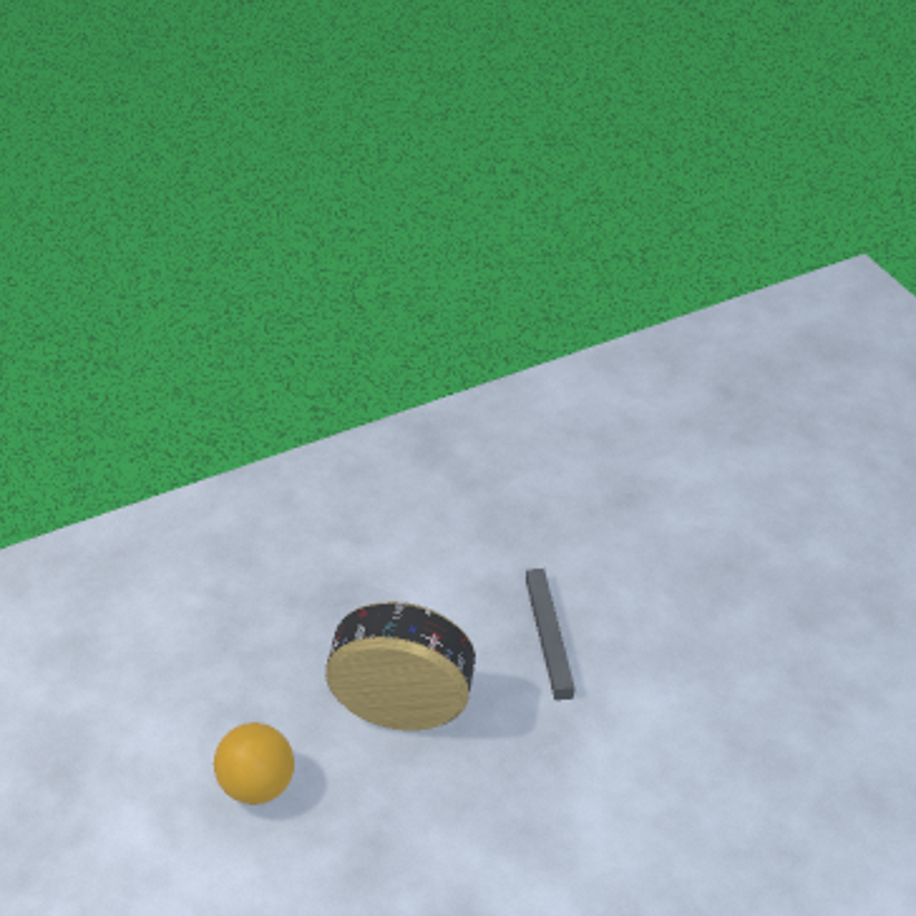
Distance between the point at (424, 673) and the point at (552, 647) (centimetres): 11.1 cm
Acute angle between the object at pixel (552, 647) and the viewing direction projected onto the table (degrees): 9°
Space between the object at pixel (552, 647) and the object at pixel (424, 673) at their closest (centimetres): 5.3 cm
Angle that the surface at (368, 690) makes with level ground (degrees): 90°
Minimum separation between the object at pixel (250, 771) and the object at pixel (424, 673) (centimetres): 4.0 cm
